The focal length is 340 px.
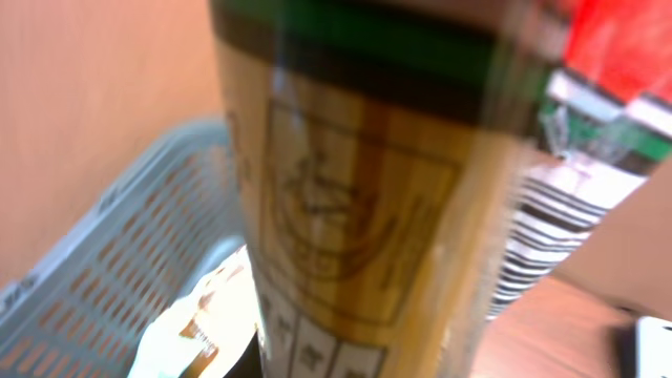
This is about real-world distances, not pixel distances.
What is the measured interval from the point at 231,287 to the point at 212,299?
0.035m

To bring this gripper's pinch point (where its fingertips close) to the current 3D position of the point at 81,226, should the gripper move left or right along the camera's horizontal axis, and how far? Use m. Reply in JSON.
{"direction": "left", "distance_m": 0.271}

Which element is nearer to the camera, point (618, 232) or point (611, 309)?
point (618, 232)

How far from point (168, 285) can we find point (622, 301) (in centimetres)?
81.8

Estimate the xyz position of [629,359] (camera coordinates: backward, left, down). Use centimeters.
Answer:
(-59.9, -51.7, 30.0)

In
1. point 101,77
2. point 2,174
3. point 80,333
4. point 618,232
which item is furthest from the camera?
point 618,232

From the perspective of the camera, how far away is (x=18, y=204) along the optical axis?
43.0 centimetres

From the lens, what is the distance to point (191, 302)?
54.0cm

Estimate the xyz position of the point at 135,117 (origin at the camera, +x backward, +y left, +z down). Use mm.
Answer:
(-527, 314, -114)

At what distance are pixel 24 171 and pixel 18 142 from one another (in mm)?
40

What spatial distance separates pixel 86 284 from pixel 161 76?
33.4 centimetres

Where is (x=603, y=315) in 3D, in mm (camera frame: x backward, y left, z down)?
(-668, -527, 248)

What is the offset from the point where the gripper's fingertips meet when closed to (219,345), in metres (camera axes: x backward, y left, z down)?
(-0.417, 0.177, 0.202)

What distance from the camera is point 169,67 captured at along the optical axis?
54.7 cm

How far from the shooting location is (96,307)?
1.255 ft

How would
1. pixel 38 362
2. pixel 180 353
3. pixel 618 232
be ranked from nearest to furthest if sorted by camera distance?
pixel 38 362 < pixel 180 353 < pixel 618 232

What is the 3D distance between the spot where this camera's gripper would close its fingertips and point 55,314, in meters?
0.384

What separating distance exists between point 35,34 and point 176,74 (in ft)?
0.656

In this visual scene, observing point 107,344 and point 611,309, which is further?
point 611,309

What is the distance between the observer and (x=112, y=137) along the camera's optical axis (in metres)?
0.505

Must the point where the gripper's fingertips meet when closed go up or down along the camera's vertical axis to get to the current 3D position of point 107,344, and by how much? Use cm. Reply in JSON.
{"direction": "down", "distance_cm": 15.8}

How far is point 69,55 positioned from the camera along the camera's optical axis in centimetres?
41.7

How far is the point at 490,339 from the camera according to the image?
0.611m

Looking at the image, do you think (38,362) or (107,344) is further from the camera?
(107,344)

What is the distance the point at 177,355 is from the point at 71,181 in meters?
0.292

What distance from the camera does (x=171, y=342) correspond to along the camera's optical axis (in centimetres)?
50.1

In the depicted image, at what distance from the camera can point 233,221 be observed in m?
0.607
